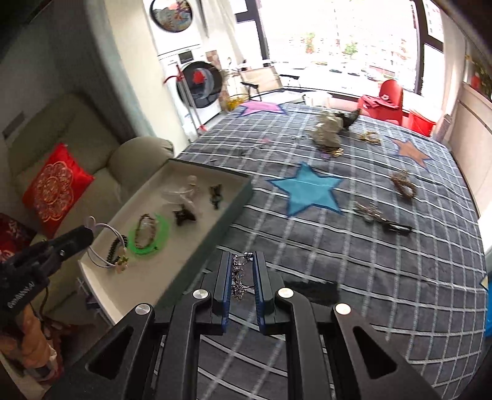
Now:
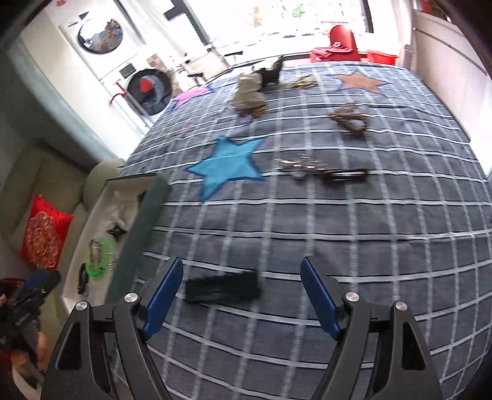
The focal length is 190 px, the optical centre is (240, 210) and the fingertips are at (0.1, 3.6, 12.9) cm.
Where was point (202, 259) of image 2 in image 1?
[287, 266]
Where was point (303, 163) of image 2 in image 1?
[373, 210]
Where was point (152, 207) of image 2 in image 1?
[239, 206]
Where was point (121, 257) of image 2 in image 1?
[201, 245]
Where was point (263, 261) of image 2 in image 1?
[342, 276]
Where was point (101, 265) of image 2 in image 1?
[155, 244]
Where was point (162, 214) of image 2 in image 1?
[243, 214]
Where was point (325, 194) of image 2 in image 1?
[383, 237]
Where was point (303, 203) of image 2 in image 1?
[369, 241]
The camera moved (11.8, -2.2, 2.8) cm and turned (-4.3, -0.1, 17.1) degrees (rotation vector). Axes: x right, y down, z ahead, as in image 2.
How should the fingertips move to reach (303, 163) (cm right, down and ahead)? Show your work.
Match in image 1: (373, 210)
Lens distortion: too large to triangulate
Depth ≈ 20.8 cm
Right of the camera ≈ 7.4 cm
Down from the camera ≈ -5.5 cm
From the fingertips = (right, down, depth) - fingertips = (7.4, -5.5, 20.8) - (0.1, 3.6, 12.9) = (7.3, -9.1, 7.9) cm
Is that point where the fingertips would close? no
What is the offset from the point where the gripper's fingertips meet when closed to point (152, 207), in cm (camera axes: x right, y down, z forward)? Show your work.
Match in image 1: (239, 206)
Lens distortion: too large to triangulate
Depth ≈ 25.2 cm
Right of the camera ≈ -12.6 cm
Down from the camera ≈ -0.4 cm
From the fingertips = (right, down, depth) - fingertips = (-12.6, -0.4, 25.2) - (0.1, 3.6, 12.9) = (-12.7, -4.0, 12.3) cm
Is that point where the fingertips would close? no
